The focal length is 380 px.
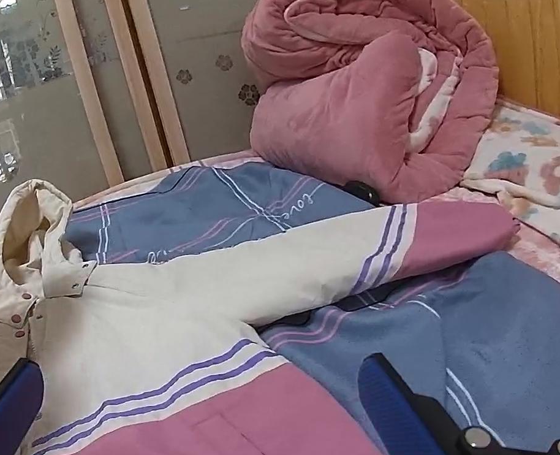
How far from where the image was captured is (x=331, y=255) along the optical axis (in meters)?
0.443

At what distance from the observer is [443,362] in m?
0.269

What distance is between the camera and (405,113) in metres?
0.675

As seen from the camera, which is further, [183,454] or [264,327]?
[264,327]

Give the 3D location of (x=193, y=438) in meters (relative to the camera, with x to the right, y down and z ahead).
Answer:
(-0.054, 0.146, 0.228)

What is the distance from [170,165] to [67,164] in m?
0.339

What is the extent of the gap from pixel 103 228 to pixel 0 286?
32.2cm

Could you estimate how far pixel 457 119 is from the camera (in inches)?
27.88

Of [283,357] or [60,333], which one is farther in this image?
[60,333]

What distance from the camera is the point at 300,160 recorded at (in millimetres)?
807

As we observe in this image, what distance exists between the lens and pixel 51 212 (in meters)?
0.629

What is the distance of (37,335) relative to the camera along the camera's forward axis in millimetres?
388

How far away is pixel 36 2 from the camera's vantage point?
2.634 ft

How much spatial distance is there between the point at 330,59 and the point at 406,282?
0.550m

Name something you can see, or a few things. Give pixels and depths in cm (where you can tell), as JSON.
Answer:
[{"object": "wardrobe", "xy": [86, 37], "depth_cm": 93.7}, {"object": "rolled quilt", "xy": [362, 86], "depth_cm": 68.3}, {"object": "bed", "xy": [546, 343]}, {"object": "jacket", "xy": [147, 343], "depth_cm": 34.8}]

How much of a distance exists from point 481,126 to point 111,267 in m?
0.757

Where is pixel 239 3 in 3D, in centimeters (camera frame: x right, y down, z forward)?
(-9.9, -75.8, 111.3)

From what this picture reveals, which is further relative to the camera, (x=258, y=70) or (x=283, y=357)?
(x=258, y=70)
